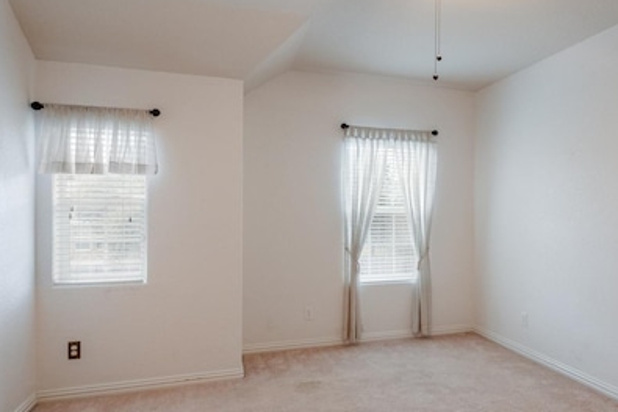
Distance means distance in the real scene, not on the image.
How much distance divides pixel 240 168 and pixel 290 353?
176 centimetres

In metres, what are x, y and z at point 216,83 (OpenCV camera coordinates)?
(-0.69, -0.95, 3.69)

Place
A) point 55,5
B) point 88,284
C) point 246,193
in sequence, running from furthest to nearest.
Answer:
1. point 246,193
2. point 88,284
3. point 55,5

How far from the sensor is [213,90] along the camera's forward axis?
12.1 ft

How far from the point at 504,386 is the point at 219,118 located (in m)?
3.01

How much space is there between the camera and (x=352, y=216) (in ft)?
14.3

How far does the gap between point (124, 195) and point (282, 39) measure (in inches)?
64.1

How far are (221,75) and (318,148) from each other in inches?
44.9

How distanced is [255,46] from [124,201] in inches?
58.9

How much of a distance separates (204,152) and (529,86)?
9.43 ft

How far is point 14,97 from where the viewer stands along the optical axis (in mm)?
3115

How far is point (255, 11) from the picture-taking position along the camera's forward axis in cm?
300

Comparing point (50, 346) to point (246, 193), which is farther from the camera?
point (246, 193)

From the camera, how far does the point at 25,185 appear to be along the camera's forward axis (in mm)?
3257

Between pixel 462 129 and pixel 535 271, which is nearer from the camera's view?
pixel 535 271

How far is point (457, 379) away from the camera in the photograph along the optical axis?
3.30m

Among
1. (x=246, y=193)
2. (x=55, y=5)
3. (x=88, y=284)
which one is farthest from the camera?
(x=246, y=193)

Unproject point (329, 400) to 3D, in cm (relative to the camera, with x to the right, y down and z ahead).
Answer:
(16, 136, 309)

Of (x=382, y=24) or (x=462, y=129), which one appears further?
(x=462, y=129)

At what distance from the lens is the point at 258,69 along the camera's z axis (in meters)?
3.65

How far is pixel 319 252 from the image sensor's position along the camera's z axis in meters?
4.36

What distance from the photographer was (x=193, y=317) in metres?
3.63

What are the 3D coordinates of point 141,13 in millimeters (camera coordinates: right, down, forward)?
(-1000, -1182, 3001)
